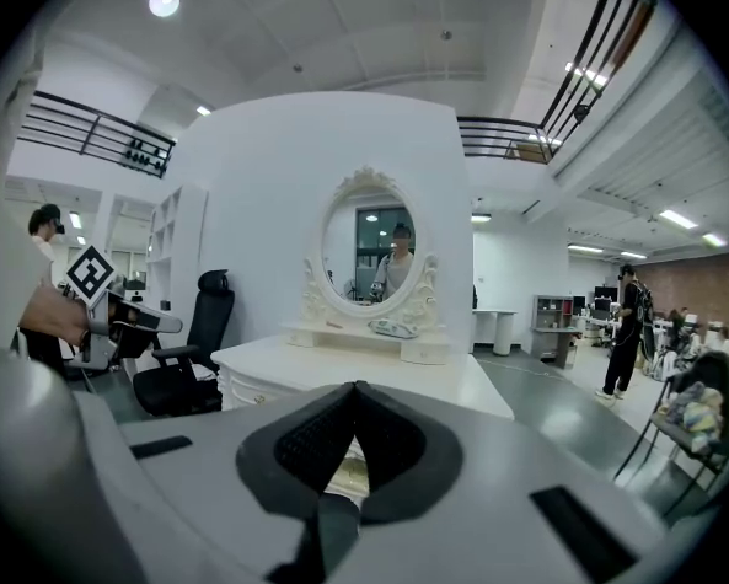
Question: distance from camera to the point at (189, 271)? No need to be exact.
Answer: Around 119 centimetres.

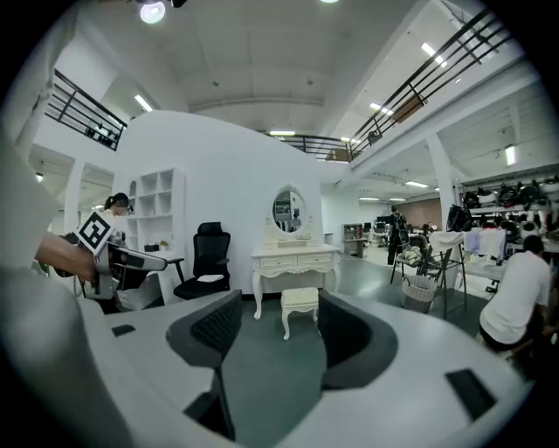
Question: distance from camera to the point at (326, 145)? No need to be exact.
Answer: Around 350 centimetres.

